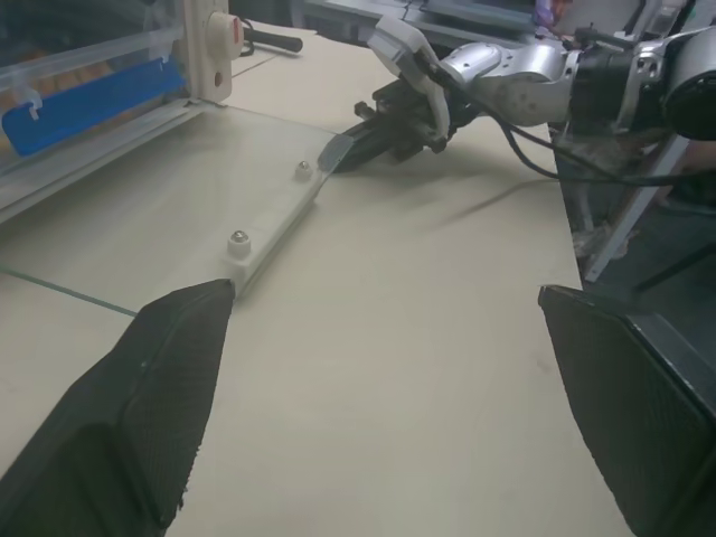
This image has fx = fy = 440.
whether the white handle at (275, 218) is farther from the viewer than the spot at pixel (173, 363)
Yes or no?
yes
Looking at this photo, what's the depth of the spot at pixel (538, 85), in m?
about 0.351 metres
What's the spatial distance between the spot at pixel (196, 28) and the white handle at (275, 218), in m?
about 0.173 metres
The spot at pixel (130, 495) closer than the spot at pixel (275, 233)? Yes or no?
yes
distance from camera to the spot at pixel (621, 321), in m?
about 0.072 metres
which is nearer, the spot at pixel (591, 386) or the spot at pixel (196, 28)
the spot at pixel (591, 386)
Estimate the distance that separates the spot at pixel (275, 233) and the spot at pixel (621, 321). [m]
about 0.225 metres
